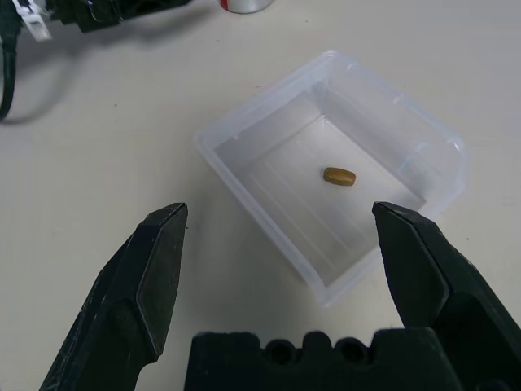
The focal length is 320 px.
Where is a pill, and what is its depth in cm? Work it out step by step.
Position in the image: (340, 175)
Endpoints: (322, 173), (355, 180)
Apparent size = √((355 - 322)² + (180 - 173)²) = 34 px
Real size ≈ 2.0 cm
Distance from the camera = focal length · real size / apparent size = 320 · 2.0 / 34 = 18.8 cm
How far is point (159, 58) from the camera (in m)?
0.29
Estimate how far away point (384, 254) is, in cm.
11.2
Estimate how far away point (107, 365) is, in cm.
6.4
